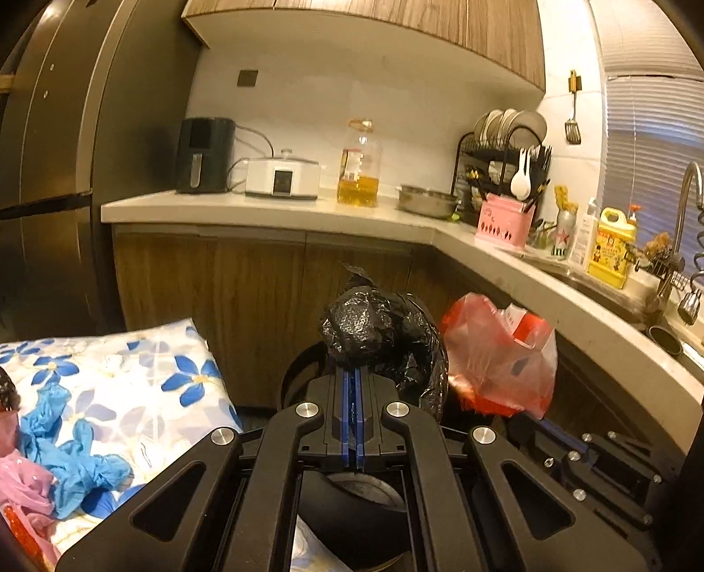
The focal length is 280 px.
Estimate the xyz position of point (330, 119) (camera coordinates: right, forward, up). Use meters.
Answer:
(-0.096, 1.066, 0.743)

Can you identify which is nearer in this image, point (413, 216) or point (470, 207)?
point (413, 216)

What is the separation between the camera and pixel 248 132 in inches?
39.99

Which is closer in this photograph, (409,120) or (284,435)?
(284,435)

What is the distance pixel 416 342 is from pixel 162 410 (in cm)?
29.1

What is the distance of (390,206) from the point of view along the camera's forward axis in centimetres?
120.8

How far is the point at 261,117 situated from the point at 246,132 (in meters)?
0.095

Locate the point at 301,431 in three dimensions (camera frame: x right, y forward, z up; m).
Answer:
(-0.015, 0.072, -0.043)

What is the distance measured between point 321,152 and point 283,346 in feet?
2.745

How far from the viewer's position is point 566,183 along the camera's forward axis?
769 mm

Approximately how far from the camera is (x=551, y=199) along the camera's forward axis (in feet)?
2.825

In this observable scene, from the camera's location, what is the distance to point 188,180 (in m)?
0.806

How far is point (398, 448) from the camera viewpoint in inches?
2.72

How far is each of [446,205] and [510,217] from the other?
1.365 ft

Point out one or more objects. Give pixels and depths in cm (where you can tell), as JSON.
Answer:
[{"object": "snack bag", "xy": [496, 354], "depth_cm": 13.2}, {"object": "blue-flower cloth", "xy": [144, 376], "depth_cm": 27.2}, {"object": "crumpled black plastic bag", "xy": [380, 332], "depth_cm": 11.5}, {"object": "round black trash bin", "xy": [354, 528]}]

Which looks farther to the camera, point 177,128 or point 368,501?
point 177,128

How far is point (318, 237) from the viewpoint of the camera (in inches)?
27.79

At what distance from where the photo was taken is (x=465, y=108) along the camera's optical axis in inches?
43.84
